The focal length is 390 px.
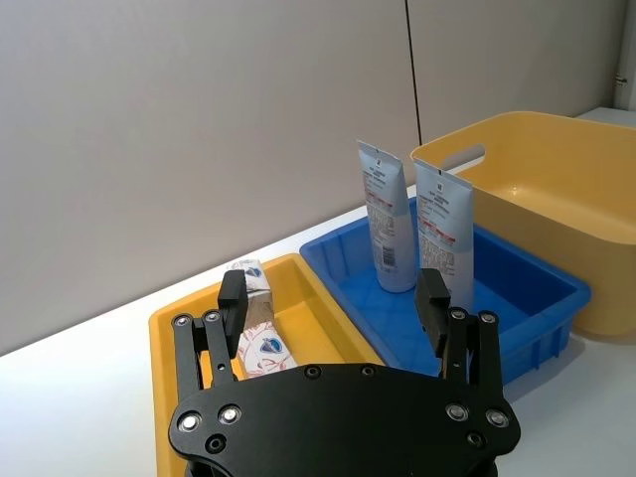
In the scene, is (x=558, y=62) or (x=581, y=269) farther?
(x=558, y=62)

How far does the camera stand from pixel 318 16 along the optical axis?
467 mm

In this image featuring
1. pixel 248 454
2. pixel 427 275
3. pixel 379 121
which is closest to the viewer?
pixel 248 454

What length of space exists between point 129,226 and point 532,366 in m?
0.466

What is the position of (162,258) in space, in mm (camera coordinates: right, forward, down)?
(-209, 526, 27)

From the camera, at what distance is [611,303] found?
13.31 inches

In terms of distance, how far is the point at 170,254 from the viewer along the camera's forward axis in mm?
528

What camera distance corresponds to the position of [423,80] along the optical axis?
1.886 feet

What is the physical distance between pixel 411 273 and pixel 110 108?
380 millimetres

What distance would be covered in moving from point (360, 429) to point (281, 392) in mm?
24

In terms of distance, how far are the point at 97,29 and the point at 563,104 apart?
772 millimetres

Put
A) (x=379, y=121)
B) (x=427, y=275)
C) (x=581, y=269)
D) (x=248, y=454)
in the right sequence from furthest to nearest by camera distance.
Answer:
(x=379, y=121), (x=581, y=269), (x=427, y=275), (x=248, y=454)

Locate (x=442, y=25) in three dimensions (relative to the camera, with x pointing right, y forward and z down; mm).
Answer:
(176, 545, -301)

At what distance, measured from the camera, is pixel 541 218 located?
0.353 meters

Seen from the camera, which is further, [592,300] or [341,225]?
[341,225]

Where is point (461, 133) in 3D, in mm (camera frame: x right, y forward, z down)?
(175, 474, -128)

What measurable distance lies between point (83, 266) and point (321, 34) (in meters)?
0.412

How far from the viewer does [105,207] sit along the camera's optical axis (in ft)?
1.514

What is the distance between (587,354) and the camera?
35.2 centimetres

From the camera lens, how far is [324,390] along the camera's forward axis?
4.38 inches

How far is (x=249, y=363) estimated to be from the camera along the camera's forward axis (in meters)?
0.286

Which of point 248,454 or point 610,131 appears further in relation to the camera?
point 610,131

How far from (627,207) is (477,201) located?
0.163 meters
